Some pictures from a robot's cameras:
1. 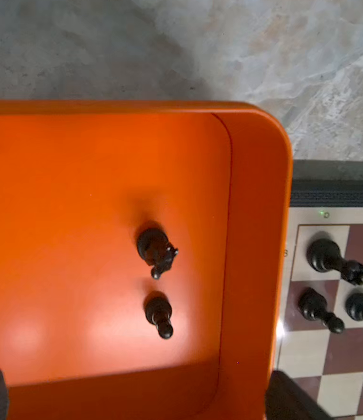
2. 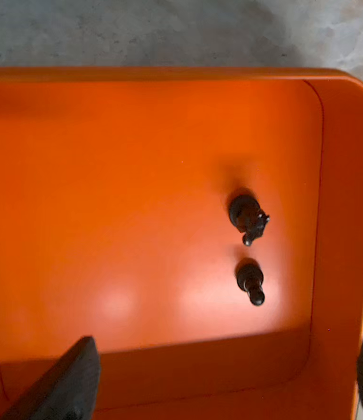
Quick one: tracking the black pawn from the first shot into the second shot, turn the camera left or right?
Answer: Right.
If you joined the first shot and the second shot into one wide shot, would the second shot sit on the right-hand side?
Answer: No.
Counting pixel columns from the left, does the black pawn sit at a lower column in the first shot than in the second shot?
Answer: Yes.
